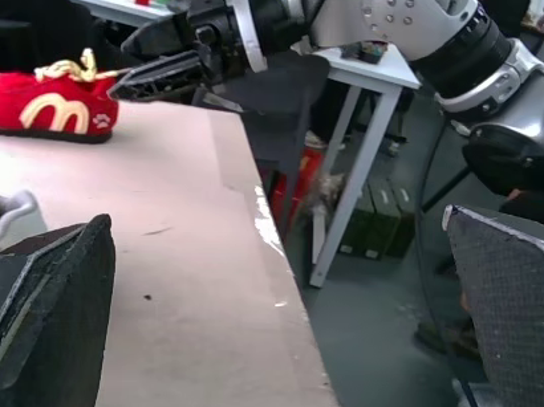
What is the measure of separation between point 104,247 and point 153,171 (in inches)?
16.31

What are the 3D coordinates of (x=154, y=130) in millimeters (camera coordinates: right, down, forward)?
(-131, -83, 577)

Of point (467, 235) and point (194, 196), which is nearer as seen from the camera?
point (467, 235)

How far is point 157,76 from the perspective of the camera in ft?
1.249

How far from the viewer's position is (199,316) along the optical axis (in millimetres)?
341

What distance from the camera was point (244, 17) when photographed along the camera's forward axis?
0.349 m

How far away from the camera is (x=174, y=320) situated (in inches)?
13.08

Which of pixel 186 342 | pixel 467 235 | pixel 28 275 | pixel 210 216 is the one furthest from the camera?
pixel 210 216

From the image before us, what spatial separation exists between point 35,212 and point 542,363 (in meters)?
0.269

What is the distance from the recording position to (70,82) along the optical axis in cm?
47.2

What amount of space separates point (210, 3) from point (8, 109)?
0.223 metres

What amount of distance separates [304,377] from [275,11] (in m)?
0.238

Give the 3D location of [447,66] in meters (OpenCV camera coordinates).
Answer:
(0.116, -0.091, 0.355)

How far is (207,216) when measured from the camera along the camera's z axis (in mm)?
447

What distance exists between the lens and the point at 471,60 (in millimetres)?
350

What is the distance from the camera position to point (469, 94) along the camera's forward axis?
36.4 centimetres

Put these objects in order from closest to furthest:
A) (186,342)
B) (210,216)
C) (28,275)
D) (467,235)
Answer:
(28,275) → (467,235) → (186,342) → (210,216)

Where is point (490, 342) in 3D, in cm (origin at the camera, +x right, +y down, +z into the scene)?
(3.6, 2.3, 8.9)

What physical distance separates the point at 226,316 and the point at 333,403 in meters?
0.088

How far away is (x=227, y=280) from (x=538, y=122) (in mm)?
234

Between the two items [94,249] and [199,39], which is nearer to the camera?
[94,249]

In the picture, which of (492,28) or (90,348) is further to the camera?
(492,28)

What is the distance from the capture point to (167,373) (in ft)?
0.965
